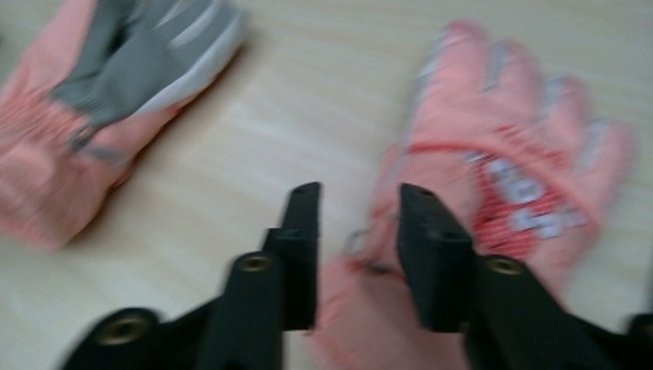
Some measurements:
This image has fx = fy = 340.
What is the direct line distance between the spot at (448, 191) and the grey-palmed glove @ (100, 93), in centimetres? Number only.
Answer:
19.2
Tell me the distance between the camera and the spot at (88, 147). Give it in centimetres. Number only.
Answer:
17.7
farther from camera: the spot at (448, 191) or the grey-palmed glove @ (100, 93)?
Answer:
grey-palmed glove @ (100, 93)
